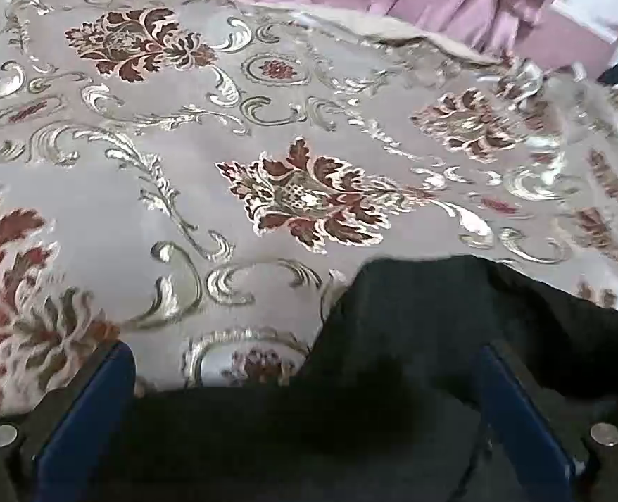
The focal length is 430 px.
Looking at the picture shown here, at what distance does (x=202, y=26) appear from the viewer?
48.1cm

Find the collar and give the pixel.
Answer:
(488, 326)

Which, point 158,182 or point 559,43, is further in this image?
point 559,43

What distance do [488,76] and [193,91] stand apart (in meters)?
0.57

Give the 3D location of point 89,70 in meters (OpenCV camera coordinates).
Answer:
(-0.237, -0.191, 0.395)

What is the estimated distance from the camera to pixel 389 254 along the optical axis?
0.31 metres

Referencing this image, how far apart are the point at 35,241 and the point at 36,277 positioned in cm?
2.5

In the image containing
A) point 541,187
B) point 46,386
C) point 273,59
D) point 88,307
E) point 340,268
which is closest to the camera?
point 46,386

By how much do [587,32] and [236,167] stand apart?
40.05 inches

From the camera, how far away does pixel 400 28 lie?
28.67 inches

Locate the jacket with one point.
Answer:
(383, 495)

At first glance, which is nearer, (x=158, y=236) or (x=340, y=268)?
(x=158, y=236)

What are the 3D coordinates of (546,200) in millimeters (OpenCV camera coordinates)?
(253, -51, 411)

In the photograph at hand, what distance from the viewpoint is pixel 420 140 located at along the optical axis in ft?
1.64

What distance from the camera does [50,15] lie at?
42.4 cm

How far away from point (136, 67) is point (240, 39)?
0.14 m

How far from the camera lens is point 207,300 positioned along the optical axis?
0.818 feet

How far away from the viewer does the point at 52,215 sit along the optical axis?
0.24 meters

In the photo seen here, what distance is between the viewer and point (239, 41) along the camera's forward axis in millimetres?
488
